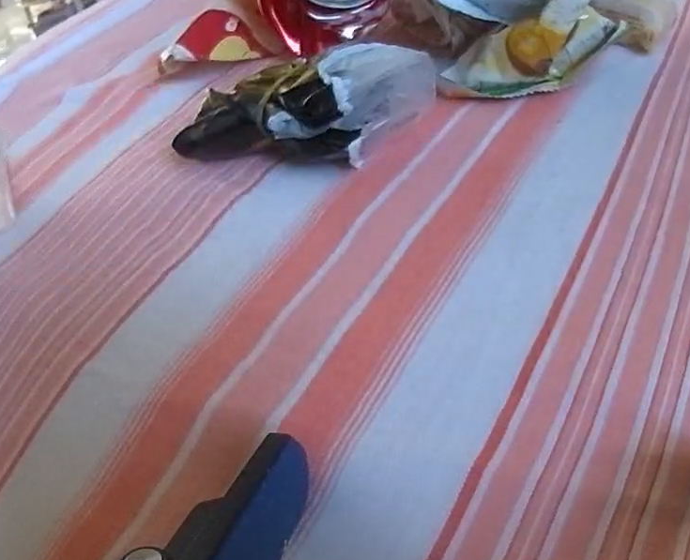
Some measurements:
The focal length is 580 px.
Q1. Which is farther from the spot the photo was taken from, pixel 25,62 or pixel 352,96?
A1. pixel 25,62

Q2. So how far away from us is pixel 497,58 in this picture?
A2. approximately 19.7 cm

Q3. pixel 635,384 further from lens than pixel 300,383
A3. no

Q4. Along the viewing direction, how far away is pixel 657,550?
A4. approximately 8.8 cm

